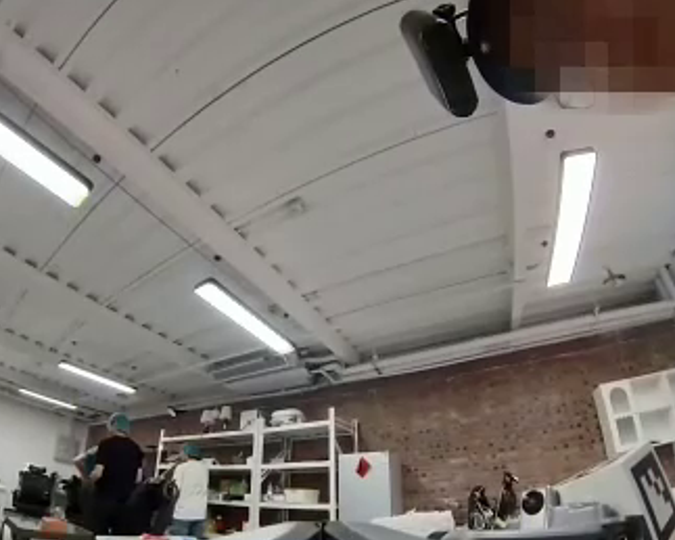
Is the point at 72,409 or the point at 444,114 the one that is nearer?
the point at 444,114

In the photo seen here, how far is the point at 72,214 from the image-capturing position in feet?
7.01

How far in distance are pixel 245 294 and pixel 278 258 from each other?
0.61m

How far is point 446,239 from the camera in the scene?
8.461ft

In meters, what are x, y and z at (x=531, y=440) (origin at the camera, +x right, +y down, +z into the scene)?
(2.068, 1.642, 2.659)

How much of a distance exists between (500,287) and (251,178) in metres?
2.45

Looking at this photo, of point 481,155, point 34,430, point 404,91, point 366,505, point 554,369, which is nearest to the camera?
point 404,91

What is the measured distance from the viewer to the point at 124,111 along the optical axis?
166.2 cm

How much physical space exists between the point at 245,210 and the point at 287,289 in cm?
91.0

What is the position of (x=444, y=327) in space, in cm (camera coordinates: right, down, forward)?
(127.7, 64.7, 363.7)

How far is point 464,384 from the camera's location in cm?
330.7

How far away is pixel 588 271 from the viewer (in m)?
2.77

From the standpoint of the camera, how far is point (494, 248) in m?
2.64

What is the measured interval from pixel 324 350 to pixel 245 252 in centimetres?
188.2

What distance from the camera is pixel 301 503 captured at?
2562mm

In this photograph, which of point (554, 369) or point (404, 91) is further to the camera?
point (554, 369)

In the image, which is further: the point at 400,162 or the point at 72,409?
the point at 72,409

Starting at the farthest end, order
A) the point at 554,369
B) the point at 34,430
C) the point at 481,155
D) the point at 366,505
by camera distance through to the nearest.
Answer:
the point at 34,430 → the point at 554,369 → the point at 366,505 → the point at 481,155

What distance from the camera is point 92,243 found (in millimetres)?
2395

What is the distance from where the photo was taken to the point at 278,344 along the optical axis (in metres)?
3.06

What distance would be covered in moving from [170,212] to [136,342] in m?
2.55

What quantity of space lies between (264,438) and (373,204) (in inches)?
120.39

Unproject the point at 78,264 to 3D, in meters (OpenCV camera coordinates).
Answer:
(-2.462, -0.189, 2.557)
